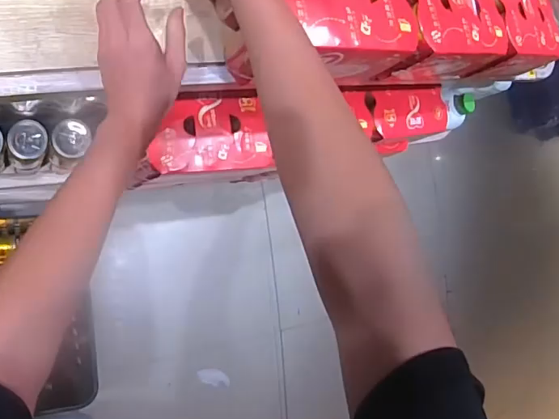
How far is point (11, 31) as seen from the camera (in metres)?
0.431

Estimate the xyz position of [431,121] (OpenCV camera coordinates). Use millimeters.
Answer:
(306, -156, 943)

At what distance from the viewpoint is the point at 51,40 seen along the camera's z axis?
17.82 inches

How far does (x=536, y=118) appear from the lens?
2341 mm

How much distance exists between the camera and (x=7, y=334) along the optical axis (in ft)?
1.028

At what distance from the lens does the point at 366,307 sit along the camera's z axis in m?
0.310

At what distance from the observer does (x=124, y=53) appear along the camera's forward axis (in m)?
0.407

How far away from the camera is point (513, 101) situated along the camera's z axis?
224.5 centimetres

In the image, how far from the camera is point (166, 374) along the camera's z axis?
1452 millimetres

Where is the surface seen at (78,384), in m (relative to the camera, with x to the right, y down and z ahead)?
(-0.363, 0.351, 0.875)

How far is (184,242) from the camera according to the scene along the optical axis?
1.405m

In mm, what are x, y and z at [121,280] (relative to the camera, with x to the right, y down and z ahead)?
(-440, 208, 1363)
